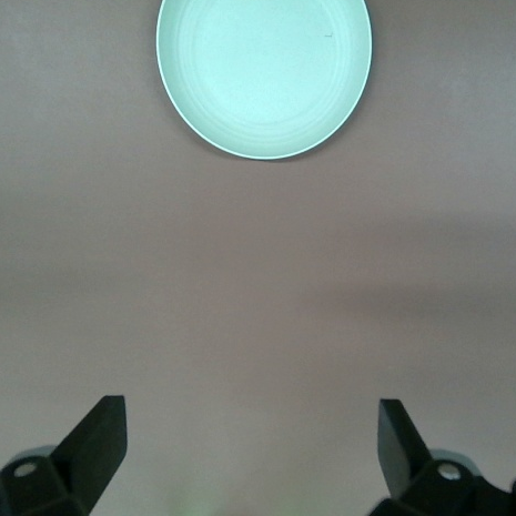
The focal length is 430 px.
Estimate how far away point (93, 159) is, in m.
0.50
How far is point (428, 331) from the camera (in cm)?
56.3
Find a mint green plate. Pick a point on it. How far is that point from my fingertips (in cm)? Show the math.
Where the fingertips would meet: at (256, 407), depth ~ 16.4 cm
Mint green plate: at (263, 61), depth ~ 47.1 cm
Ahead = object depth - fingertip depth = 47.1 - 16.4 = 30.7 cm
Right of the fingertips ~ -1.2 cm
Down from the fingertips ~ -26.9 cm
Distance = sqrt(ahead**2 + right**2 + down**2) = sqrt(30.7**2 + (-1.2)**2 + (-26.9)**2) = 40.8 cm
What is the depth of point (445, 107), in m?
0.49
